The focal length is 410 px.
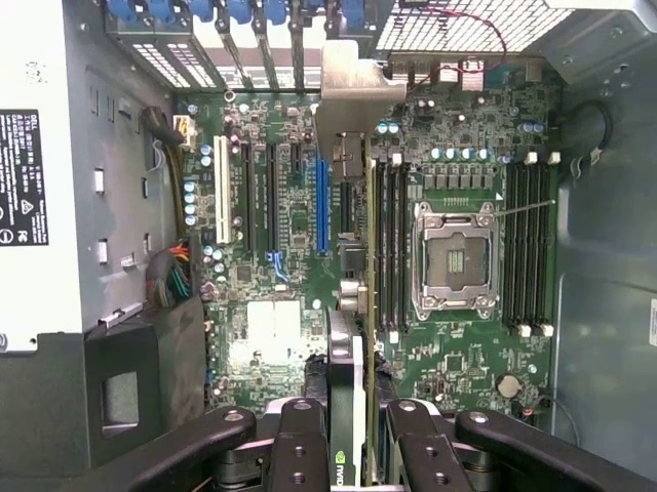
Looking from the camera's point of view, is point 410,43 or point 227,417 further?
point 410,43

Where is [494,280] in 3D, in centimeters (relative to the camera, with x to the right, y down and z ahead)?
(14.6, 2.6, 35.4)

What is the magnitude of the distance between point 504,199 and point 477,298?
0.09 m

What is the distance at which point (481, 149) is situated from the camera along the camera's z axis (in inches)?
13.22

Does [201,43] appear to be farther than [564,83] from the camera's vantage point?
No

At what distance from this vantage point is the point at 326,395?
126 mm

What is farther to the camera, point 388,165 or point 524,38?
point 388,165

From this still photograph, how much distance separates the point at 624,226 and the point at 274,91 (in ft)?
0.93

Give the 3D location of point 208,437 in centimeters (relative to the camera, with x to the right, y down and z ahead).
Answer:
(-2.6, 4.1, 8.8)

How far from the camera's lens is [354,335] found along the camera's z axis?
139 mm

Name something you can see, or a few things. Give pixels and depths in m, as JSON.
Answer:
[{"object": "motherboard", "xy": [267, 206], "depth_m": 0.338}, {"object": "gpu", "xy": [345, 350], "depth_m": 0.133}, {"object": "processor socket", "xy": [453, 256], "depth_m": 0.350}]

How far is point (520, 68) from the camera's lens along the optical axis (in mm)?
326

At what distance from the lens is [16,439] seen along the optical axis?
0.20 metres

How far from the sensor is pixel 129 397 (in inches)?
8.59

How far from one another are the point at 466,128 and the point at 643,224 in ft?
0.49

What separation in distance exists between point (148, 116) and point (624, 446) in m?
0.40

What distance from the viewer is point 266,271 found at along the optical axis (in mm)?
345

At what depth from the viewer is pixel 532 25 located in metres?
0.26
